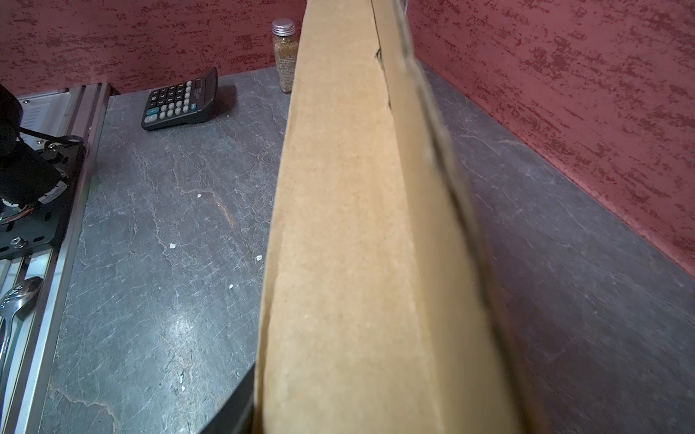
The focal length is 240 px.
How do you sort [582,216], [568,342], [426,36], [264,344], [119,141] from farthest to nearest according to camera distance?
[426,36] → [119,141] → [582,216] → [568,342] → [264,344]

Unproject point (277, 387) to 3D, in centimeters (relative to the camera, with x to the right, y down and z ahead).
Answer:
(-1.7, 4.2, 6.2)

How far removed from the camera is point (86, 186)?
374 millimetres

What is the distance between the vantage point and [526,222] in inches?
13.78

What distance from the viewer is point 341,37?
6.27 inches

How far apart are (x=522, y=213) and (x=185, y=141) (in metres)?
0.563

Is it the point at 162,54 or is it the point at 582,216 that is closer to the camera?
the point at 582,216

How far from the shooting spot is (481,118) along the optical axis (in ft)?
1.620

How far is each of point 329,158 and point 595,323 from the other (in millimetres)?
364

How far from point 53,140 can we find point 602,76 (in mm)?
844

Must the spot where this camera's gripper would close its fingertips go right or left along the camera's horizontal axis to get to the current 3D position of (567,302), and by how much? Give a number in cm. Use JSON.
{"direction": "right", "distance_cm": 26.5}

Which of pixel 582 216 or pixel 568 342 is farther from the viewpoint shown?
pixel 582 216

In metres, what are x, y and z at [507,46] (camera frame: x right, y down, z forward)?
(0.308, -0.287, 0.456)

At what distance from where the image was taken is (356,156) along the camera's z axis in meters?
0.105

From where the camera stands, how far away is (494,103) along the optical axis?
0.515 m

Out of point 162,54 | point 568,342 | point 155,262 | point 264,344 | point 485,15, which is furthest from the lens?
point 162,54

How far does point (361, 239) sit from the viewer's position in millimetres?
85

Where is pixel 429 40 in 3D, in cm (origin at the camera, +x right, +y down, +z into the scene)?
(22.1, -40.9, 62.5)

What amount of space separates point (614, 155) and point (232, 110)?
25.57 inches

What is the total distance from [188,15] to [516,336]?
779mm

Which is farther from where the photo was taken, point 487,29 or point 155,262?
point 487,29

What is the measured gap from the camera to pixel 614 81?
13.36 inches

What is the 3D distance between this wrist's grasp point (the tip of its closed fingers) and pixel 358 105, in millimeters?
105

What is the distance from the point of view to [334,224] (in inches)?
3.45

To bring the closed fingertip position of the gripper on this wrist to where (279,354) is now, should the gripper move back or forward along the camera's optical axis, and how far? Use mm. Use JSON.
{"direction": "back", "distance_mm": 28}

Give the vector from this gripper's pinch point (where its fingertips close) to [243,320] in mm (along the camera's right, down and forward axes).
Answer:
(-109, 64, 175)

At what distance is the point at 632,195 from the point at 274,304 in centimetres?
53.1
